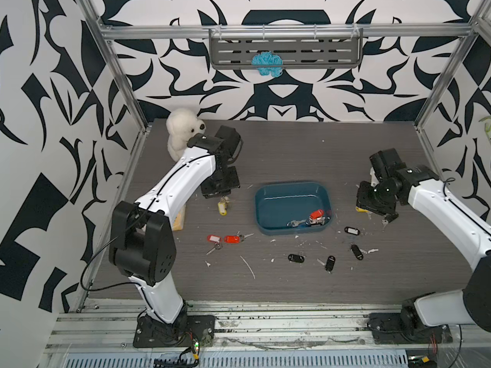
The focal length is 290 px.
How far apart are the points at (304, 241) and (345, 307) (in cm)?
21.0
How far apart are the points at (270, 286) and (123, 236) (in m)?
0.483
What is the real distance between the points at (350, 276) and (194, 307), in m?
0.451
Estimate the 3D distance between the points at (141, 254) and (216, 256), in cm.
43.1
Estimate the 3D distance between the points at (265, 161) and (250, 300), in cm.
48.2
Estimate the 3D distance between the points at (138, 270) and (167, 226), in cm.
9.1
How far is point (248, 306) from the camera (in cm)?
81.4
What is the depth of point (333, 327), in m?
0.766
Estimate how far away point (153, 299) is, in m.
0.559
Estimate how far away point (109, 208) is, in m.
1.031
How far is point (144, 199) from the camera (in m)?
0.493
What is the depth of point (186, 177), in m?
0.544
